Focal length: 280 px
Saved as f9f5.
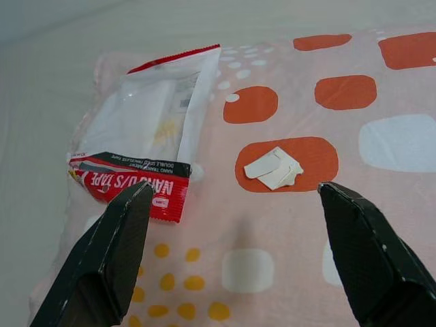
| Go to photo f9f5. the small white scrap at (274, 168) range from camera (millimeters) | 216 |
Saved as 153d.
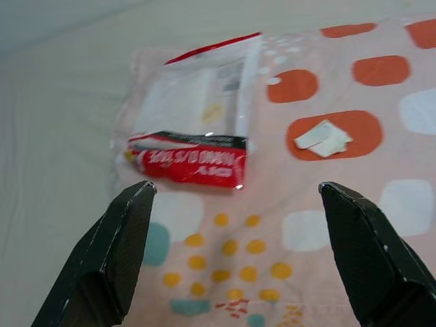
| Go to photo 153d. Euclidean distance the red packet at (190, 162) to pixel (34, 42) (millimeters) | 782 |
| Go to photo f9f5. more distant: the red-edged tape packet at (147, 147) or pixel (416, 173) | red-edged tape packet at (147, 147) |
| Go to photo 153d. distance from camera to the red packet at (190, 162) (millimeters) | 238 |
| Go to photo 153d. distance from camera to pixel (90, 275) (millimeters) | 64 |
